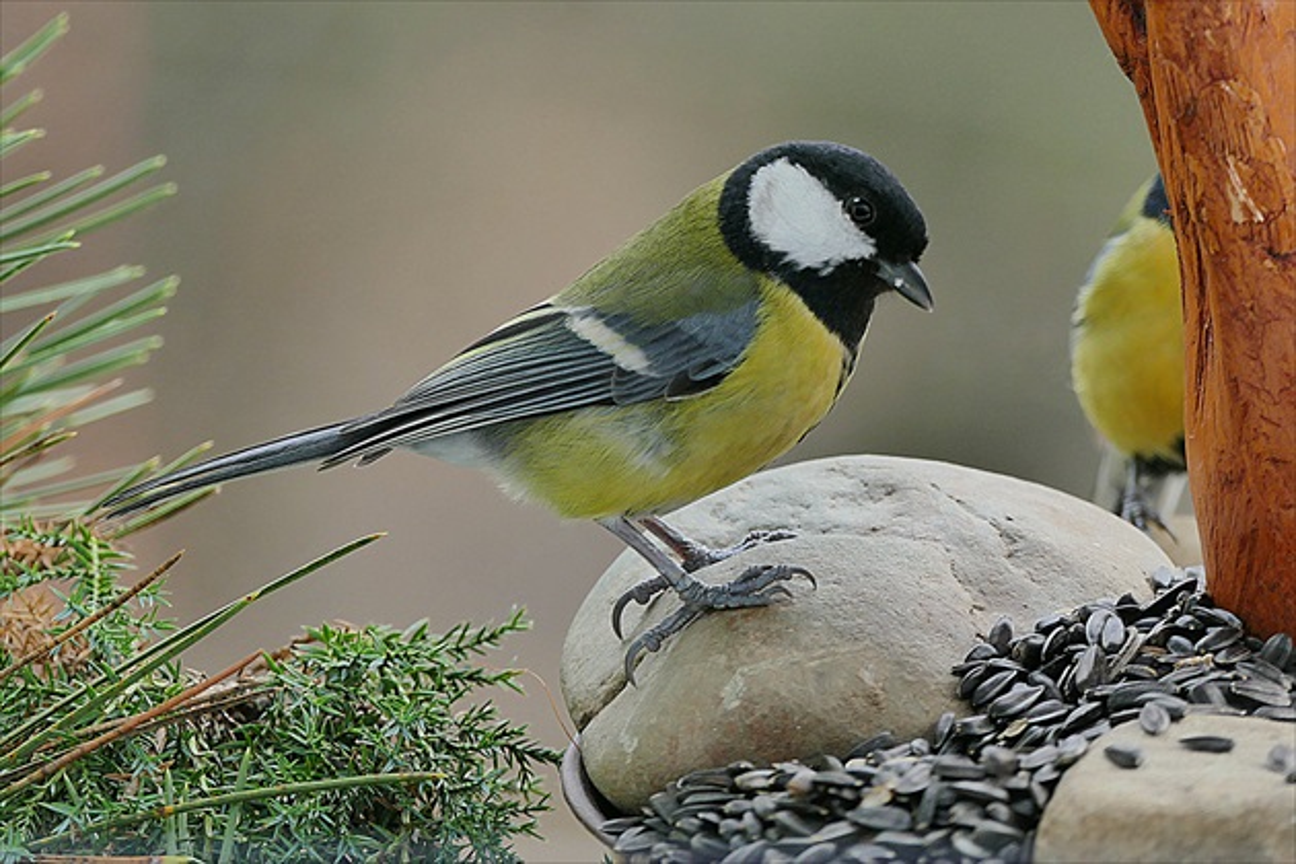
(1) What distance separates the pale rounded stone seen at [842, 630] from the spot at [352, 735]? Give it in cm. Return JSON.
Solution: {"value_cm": 7.6}
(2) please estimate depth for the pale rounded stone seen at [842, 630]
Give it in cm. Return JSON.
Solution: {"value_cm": 39.3}
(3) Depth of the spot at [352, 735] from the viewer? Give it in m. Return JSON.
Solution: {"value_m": 0.387}
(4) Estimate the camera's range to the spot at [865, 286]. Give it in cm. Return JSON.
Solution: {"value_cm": 43.6}
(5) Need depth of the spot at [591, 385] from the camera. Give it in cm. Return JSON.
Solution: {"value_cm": 43.3}
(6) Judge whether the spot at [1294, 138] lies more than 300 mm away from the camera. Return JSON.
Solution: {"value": true}
